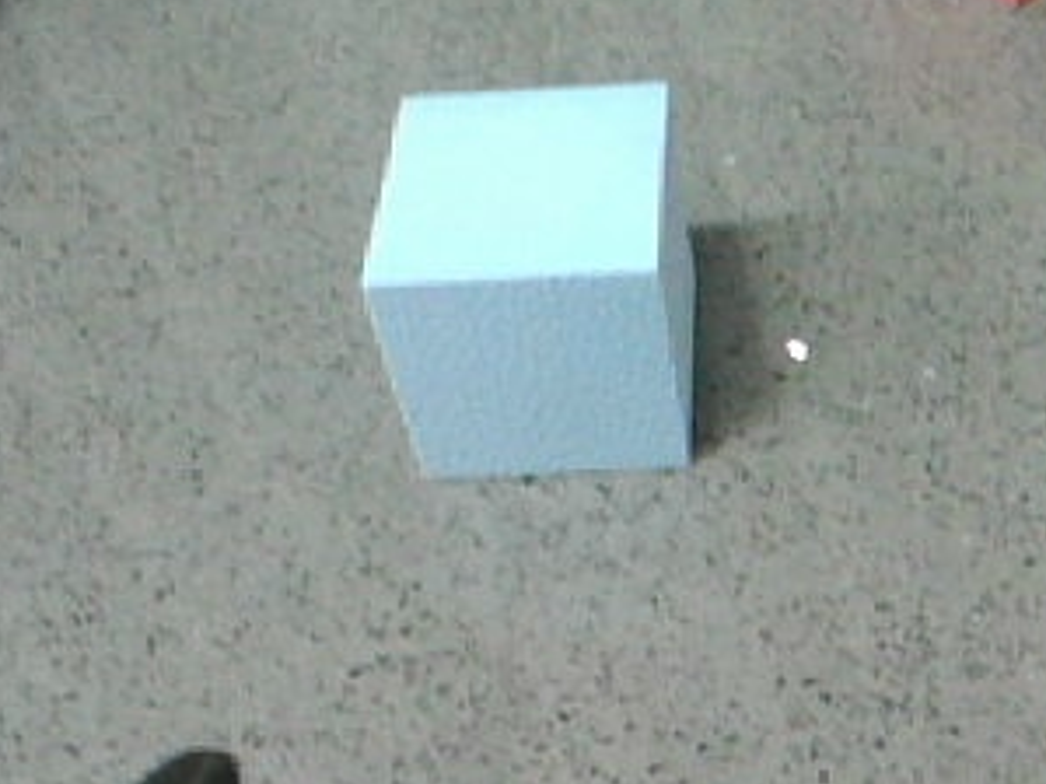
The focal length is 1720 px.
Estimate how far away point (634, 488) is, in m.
0.377
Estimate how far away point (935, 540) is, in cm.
35.8
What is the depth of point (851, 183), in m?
0.440
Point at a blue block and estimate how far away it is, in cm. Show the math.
Pixel: (533, 250)
Edges: (520, 93), (538, 471)
Size in pixels = sqrt((538 - 520)**2 + (471 - 93)**2) = 378 px
Actual size ~ 8.3 cm
Depth = focal length * actual size / size in pixels = 1720 * 8.3 / 378 = 37.8 cm
